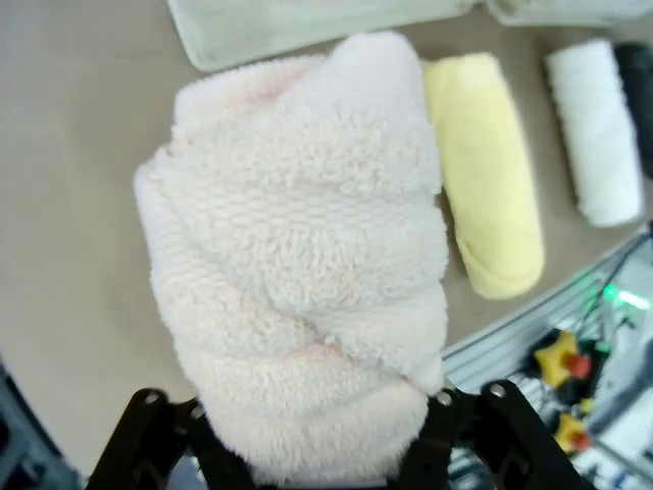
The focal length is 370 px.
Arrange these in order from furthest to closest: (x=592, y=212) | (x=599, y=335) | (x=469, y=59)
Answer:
1. (x=599, y=335)
2. (x=592, y=212)
3. (x=469, y=59)

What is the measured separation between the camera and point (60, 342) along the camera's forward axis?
304mm

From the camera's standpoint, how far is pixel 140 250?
12.42 inches

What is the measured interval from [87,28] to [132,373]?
36.2cm

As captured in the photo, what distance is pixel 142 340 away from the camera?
32.4 cm

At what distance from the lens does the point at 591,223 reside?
423mm

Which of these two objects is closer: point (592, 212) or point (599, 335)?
point (592, 212)

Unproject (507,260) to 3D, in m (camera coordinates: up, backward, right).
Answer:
(-0.009, -0.324, 0.173)

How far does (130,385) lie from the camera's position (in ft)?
1.063

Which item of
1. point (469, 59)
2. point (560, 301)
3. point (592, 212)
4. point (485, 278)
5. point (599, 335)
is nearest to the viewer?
point (469, 59)

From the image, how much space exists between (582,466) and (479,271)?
741 millimetres

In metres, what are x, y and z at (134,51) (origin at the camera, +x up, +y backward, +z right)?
(0.196, -0.292, -0.188)

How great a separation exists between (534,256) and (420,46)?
0.251 metres

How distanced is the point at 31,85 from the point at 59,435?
0.389 metres

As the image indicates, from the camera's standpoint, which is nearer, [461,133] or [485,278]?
[461,133]

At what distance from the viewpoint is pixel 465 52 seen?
14.21 inches

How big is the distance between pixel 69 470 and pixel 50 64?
464mm

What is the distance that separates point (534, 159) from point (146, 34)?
45.4cm

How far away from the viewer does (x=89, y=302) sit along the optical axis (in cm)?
30.9

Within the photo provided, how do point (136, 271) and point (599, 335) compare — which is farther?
point (599, 335)

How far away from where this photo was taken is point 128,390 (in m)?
0.324

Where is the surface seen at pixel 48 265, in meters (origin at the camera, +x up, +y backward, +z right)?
(-0.015, -0.296, -0.277)

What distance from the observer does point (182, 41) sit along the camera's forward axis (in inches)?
11.81
